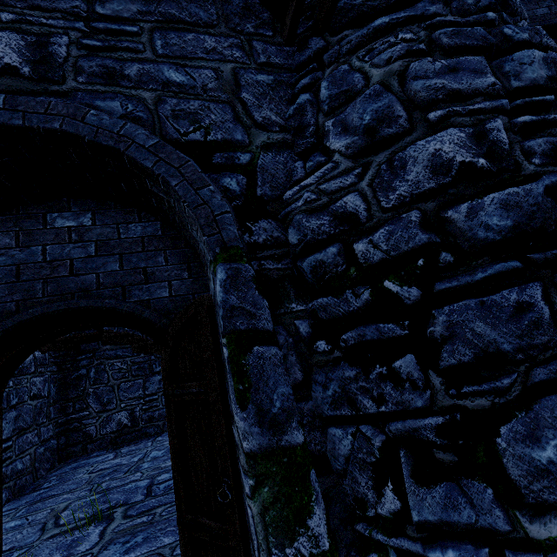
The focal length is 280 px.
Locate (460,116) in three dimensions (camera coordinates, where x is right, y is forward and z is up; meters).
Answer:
(1.38, 2.12, 1.23)

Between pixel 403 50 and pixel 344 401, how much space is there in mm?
2891

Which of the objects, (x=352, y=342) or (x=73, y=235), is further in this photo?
(x=73, y=235)

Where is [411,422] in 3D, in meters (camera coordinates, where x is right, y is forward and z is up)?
(0.90, 1.89, -0.98)

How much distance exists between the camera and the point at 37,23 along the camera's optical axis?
2.49 meters

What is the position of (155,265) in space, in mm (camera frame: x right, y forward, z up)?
(-1409, 3188, 144)

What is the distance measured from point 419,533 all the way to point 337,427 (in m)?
0.76

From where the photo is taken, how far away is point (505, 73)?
234cm

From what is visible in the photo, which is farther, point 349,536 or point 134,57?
point 134,57

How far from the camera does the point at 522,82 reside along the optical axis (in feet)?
7.43

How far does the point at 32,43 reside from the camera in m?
2.43

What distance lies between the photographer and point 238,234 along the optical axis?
7.84 ft

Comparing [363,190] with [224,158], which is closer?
[363,190]

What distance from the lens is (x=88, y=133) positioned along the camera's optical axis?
7.43 feet

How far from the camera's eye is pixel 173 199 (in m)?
2.52

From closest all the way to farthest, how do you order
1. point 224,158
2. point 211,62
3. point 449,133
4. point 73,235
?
point 449,133
point 224,158
point 211,62
point 73,235

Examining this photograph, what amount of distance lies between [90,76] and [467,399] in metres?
3.92

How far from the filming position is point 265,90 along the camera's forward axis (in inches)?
116

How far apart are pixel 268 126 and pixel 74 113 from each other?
1.67 metres

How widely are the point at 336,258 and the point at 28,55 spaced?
3.16m

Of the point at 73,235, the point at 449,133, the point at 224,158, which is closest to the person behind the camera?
the point at 449,133

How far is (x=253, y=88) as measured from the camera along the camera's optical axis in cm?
291

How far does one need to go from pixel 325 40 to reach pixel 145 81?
1.92 m
